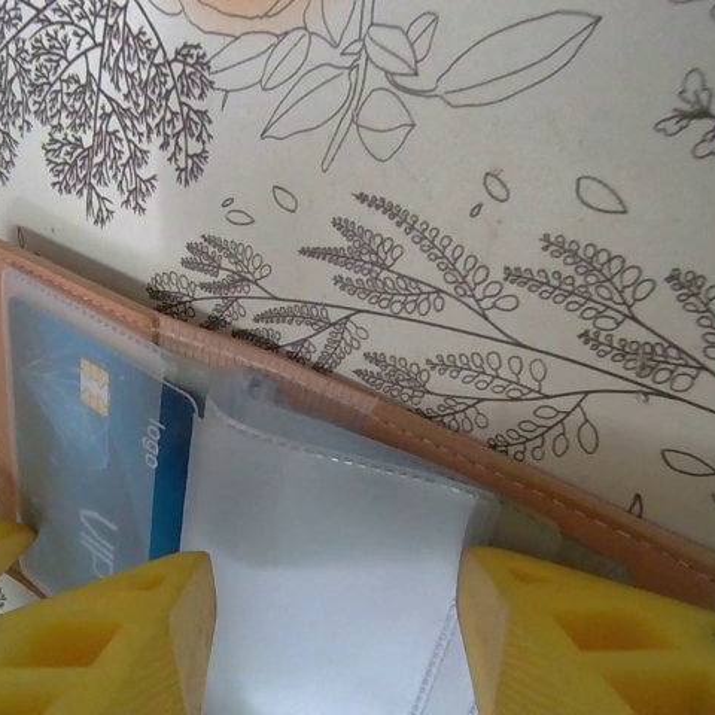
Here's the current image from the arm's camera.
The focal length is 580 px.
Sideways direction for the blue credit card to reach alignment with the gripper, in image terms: right.
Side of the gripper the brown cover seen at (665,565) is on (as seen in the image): right
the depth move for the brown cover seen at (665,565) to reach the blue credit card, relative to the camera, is farther
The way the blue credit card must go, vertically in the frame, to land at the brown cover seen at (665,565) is down.
